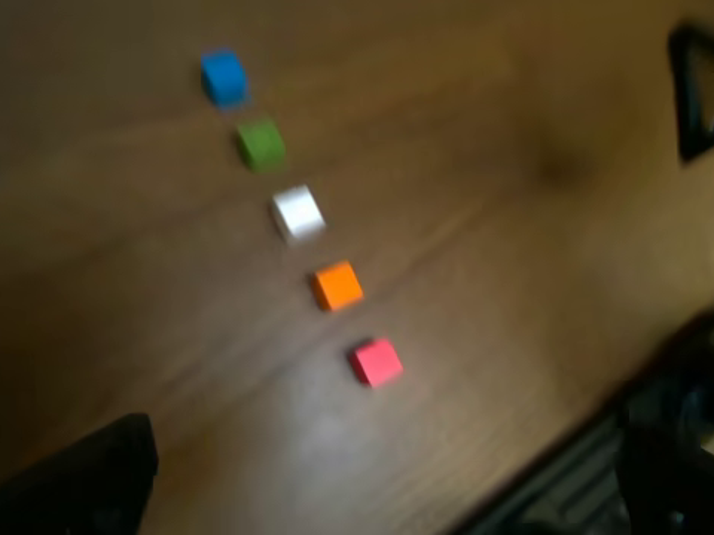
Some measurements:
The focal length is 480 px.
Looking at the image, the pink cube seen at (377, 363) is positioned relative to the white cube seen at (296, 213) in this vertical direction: down.
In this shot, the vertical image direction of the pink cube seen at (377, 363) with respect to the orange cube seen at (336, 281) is down.
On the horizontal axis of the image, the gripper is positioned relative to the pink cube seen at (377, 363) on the right.
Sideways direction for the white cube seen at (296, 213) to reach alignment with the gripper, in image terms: right.
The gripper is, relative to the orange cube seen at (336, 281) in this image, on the right.
